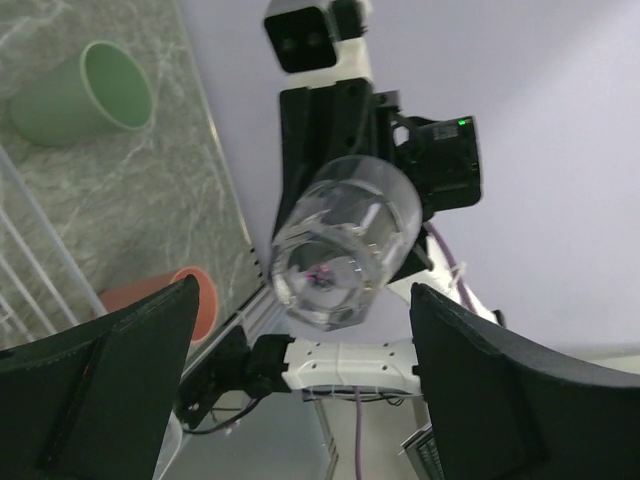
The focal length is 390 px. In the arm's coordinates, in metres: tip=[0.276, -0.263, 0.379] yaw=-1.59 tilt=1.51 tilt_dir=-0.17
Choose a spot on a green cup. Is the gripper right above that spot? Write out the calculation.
Green cup: pixel (105, 75)
Going straight down, the gripper lands: left of the image
Gap right in the image ≈ 0.034 m
Gap up in the image ≈ 0.307 m
Image right, in the arm's axes = (cos(yaw), sin(yaw)) = (cos(-1.59), sin(-1.59)) = (-0.019, -1.000)
Image up, in the arm's axes = (-sin(yaw), cos(yaw)) = (1.000, -0.019)
Move = gap right * image right + gap up * image up = 0.034 * (-0.019, -1.000) + 0.307 * (1.000, -0.019) = (0.306, -0.040) m
Target = tip + move = (0.276, -0.263) + (0.306, -0.040) = (0.582, -0.303) m
Distance to move = sqrt(0.306^2 + (-0.040)^2) = 0.309 m
Lined up (within 0.02 m)? 0.309 >= 0.02, so no
